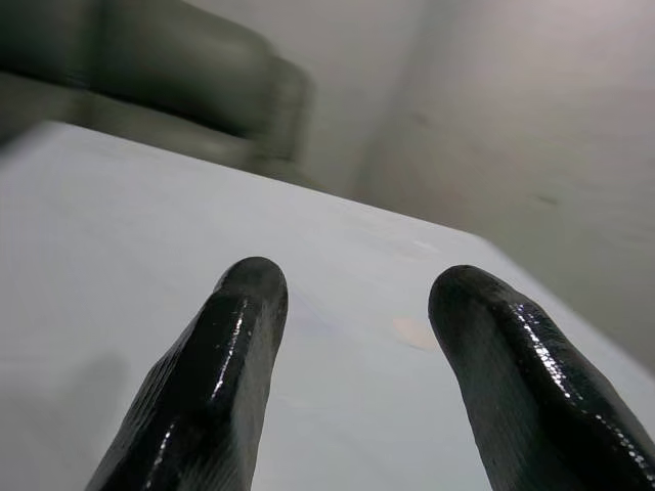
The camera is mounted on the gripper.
Operator: Between the surface at (30, 391) and the surface at (160, 369), what's closest to the camera?
Robot: the surface at (160, 369)
Operator: farther from camera: the surface at (179, 168) or the surface at (591, 148)?
Robot: the surface at (591, 148)
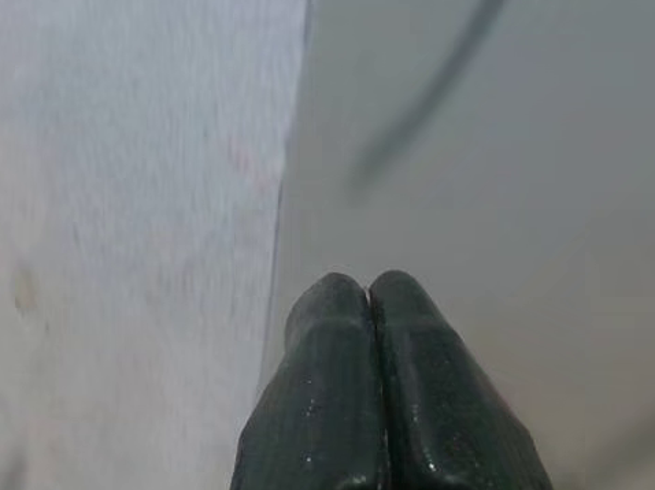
Operator: Between the surface at (8, 148) and the surface at (325, 377), what's closest to the camera?
Robot: the surface at (325, 377)
Operator: farther from camera: the surface at (99, 204) or the surface at (395, 336)?
Robot: the surface at (99, 204)
